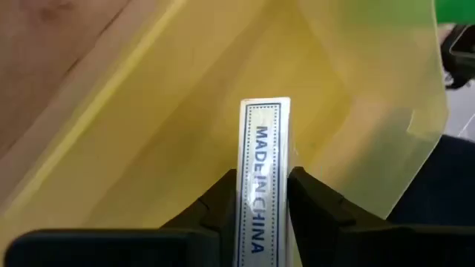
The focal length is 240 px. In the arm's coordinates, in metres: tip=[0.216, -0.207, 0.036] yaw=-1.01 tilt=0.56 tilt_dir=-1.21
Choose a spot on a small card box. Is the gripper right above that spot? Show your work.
Small card box: pixel (264, 170)
Spot straight below the gripper: (213, 136)
Error right in the image ≈ -0.012 m (measured in the arm's xy plane; from this camera angle, the point appears right of the landing spot)
Error up in the image ≈ 0.018 m (measured in the arm's xy plane; from this camera angle, the point appears below the landing spot)
Image right, in the arm's axes = (cos(yaw), sin(yaw)) = (cos(-1.01), sin(-1.01)) = (0.532, -0.847)
Image up, in the arm's axes = (-sin(yaw), cos(yaw)) = (0.847, 0.532)
Move = error right × image right + error up × image up = -0.012 × (0.532, -0.847) + 0.018 × (0.847, 0.532) = (0.009, 0.020) m
Target = tip + move = (0.216, -0.207) + (0.009, 0.020) = (0.225, -0.187) m
Length of the move = √(0.009² + 0.020²) = 0.022 m
Lined up (within 0.02 m)? 0.022 ≥ 0.02, so no
